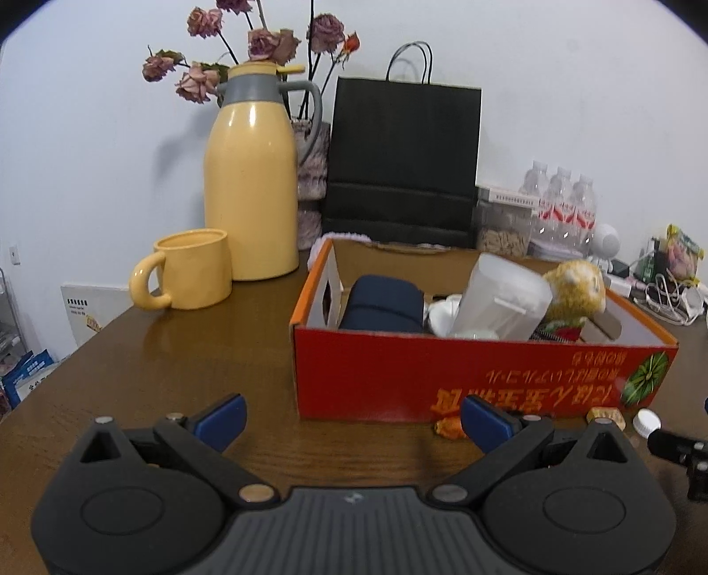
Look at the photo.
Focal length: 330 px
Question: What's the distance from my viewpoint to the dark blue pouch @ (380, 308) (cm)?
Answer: approx. 27.9 cm

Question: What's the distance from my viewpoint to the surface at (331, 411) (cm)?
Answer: approx. 20.4 cm

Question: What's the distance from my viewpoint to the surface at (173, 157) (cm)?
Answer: approx. 61.4 cm

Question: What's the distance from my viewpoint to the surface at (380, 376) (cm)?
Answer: approx. 18.9 cm

